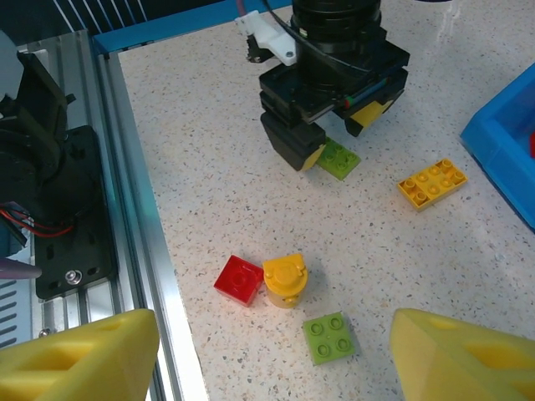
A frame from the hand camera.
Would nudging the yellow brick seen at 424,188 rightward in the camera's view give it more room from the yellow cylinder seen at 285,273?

Yes

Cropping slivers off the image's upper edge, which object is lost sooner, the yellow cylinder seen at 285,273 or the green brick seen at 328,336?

The yellow cylinder

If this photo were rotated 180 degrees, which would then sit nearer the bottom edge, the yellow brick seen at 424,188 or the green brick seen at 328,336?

The yellow brick

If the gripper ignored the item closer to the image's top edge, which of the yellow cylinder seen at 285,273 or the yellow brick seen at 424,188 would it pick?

The yellow cylinder

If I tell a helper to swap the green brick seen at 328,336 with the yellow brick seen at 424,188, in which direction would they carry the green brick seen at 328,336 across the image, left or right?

Right

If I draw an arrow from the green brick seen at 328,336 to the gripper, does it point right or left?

Left

